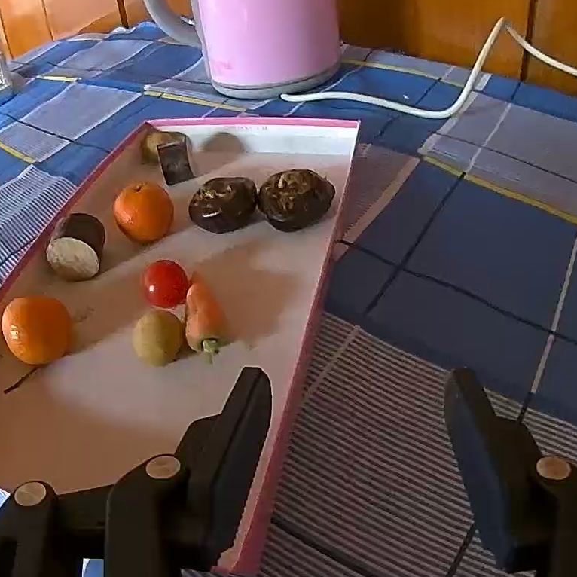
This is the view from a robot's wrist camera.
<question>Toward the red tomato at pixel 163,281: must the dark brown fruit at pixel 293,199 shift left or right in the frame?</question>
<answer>Left</answer>
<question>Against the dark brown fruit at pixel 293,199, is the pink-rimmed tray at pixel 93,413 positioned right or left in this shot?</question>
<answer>Left</answer>
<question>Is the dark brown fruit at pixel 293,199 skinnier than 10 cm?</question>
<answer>Yes</answer>
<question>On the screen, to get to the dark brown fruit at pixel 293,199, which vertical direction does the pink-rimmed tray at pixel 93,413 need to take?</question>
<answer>Up</answer>
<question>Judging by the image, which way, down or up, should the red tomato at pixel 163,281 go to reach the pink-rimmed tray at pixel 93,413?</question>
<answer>Down</answer>
